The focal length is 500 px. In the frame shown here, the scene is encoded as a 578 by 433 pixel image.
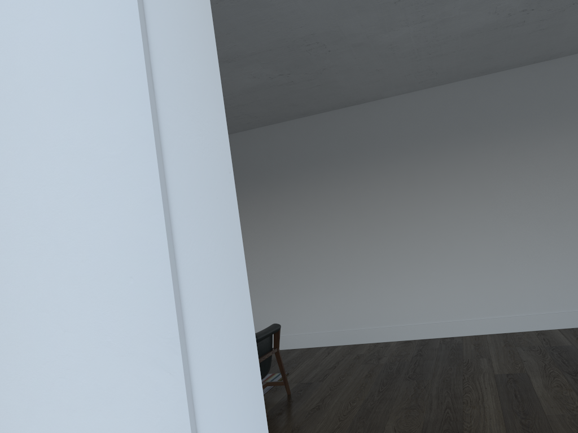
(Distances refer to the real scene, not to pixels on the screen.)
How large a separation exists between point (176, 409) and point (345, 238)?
18.2 feet

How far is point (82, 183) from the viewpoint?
60.7 inches

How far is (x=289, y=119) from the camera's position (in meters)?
7.13

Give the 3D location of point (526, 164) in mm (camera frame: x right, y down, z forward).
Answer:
(2918, -640, 6140)

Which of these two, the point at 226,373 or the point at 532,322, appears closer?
the point at 226,373

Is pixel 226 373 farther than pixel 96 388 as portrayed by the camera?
No

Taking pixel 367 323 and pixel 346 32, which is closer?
pixel 346 32

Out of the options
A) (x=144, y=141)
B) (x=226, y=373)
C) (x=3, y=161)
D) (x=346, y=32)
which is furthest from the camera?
(x=346, y=32)

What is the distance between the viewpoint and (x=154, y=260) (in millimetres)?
1450

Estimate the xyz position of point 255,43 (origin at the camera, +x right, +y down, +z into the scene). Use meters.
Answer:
(-0.30, -1.53, 4.42)

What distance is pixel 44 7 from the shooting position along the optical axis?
1.60 m

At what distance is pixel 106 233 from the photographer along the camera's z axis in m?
1.51

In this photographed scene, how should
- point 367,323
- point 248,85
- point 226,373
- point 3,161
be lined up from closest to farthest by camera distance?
1. point 226,373
2. point 3,161
3. point 248,85
4. point 367,323

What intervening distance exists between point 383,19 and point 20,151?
137 inches

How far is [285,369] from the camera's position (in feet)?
19.4

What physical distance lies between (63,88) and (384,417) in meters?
3.34

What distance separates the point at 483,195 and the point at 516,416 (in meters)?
3.36

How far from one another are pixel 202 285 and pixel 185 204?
0.19m

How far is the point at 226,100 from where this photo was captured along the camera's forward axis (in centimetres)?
587

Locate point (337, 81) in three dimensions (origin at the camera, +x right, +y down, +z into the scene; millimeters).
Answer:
(561, -1553, 5752)

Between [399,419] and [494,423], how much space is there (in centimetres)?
67

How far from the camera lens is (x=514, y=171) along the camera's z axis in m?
6.18

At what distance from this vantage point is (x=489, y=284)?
6.25 m
